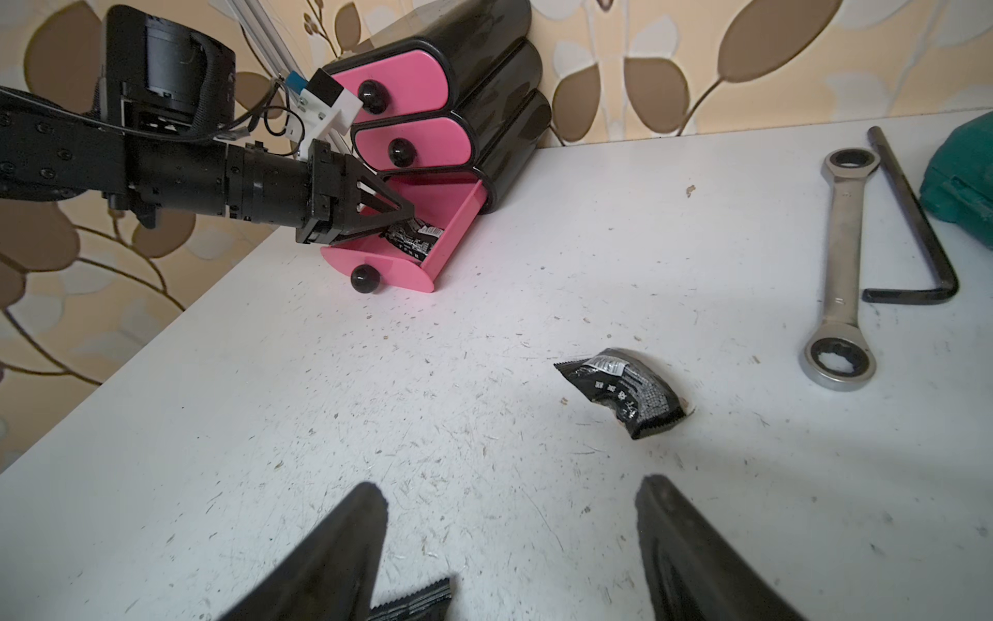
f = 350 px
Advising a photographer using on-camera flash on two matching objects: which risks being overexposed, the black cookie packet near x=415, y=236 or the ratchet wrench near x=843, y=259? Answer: the ratchet wrench
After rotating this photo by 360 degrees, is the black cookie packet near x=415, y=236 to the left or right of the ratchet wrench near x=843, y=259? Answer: left
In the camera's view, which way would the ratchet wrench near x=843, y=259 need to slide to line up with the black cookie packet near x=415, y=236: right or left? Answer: left
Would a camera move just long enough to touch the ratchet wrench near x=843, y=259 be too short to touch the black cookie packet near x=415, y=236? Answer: yes
